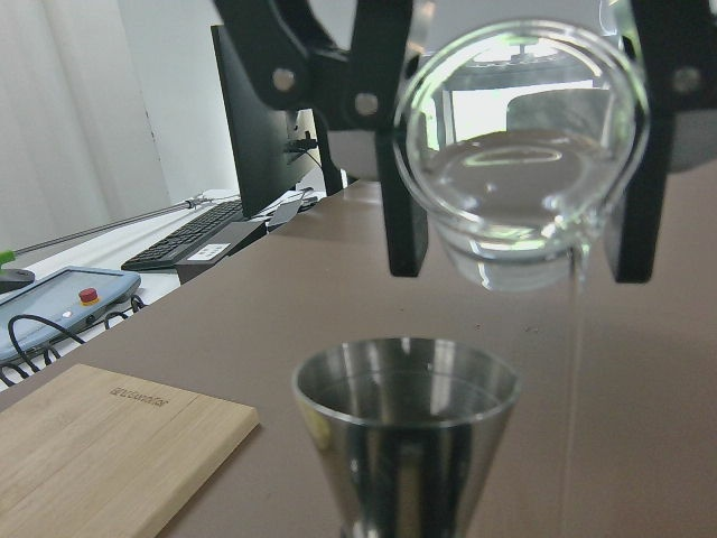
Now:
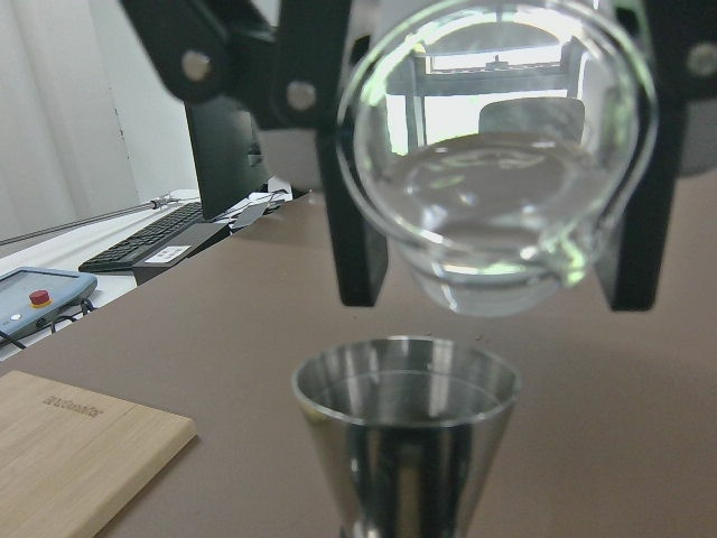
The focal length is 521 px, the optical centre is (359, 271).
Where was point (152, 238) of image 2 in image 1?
[190, 236]
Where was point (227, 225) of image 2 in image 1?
[264, 223]
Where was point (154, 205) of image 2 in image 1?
[188, 205]
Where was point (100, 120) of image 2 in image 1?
[131, 123]
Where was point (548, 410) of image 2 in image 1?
[602, 398]
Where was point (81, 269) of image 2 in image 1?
[124, 268]
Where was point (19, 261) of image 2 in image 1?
[63, 261]
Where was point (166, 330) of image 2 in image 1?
[217, 324]
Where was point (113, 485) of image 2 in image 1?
[186, 470]
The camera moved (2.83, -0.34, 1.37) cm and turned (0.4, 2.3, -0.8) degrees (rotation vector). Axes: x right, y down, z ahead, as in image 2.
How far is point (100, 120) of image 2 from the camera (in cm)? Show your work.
Same point in image 1: (131, 123)
Lens distortion: small
Without the rotation = (131, 123) rotated by (-0.4, -2.3, 0.8) degrees = (108, 121)
Parallax in x = 108 - 100 = 8 px, too small to triangulate
Estimated depth ≈ 218.7 cm
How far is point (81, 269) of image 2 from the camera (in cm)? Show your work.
Same point in image 1: (124, 268)
Lens distortion: small
Without the rotation = (124, 268) rotated by (-0.4, -2.3, 0.8) degrees = (98, 268)
Parallax in x = 98 - 81 = 17 px
Pixels from centre = 98 - 359 = -261 px
Depth = (focal length × move right - pixels from centre × move ahead) / parallax = (521 × 2.83 - (-261) × 1.37) / 17 = (1474.43 - (-357.57)) / 17 = 1832 / 17 = 107.8 cm
